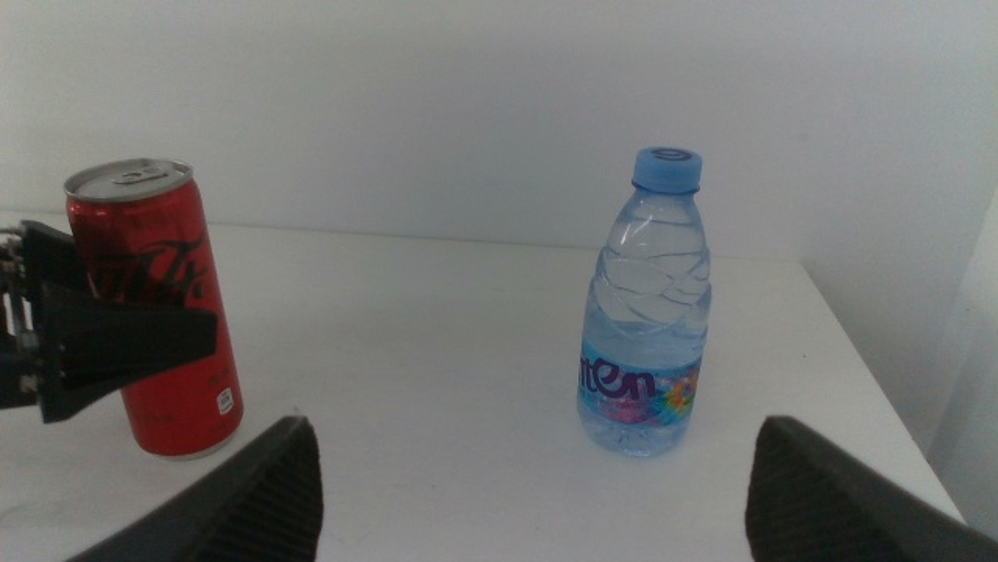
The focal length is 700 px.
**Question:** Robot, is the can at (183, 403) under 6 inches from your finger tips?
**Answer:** no

